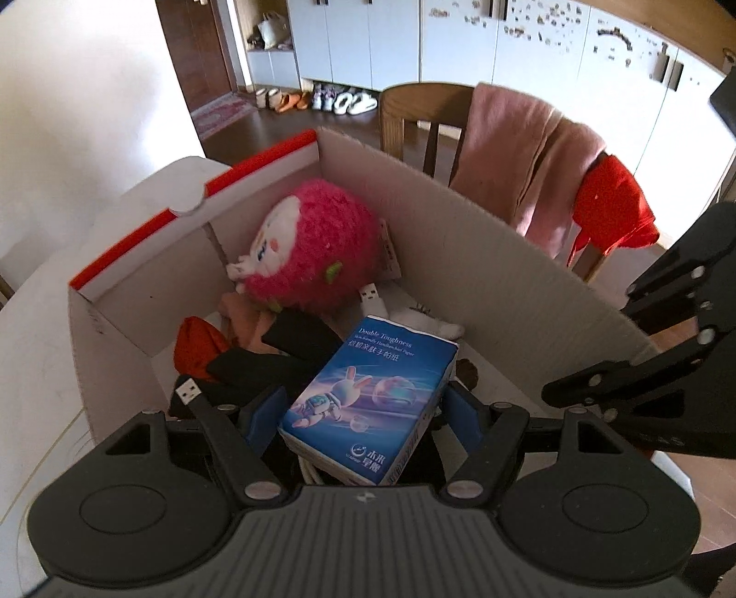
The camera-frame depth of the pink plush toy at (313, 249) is 7.4 inches.
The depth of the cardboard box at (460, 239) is 7.5 inches.
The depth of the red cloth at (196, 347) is 8.3 inches.
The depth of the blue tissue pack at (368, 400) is 5.4 inches.
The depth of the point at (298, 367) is 7.3 inches.
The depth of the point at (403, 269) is 10.1 inches.
